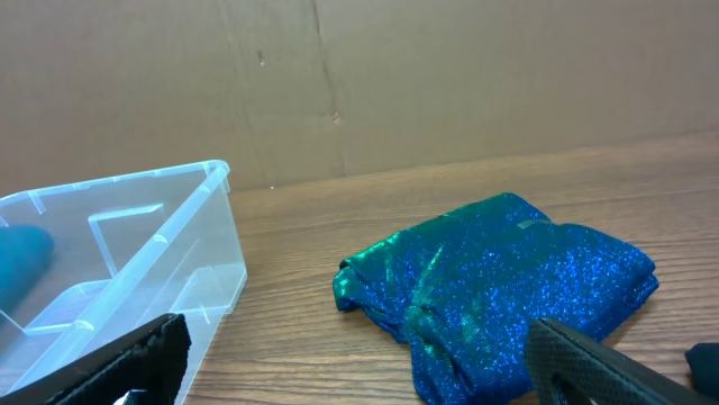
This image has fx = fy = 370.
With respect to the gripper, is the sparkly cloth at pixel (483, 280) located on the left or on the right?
Should be right.
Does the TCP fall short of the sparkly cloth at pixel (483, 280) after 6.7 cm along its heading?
Yes.
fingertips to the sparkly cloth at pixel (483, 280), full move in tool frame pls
The gripper should go 10.0 cm to the right, 10.7 cm down and 16.6 cm forward.
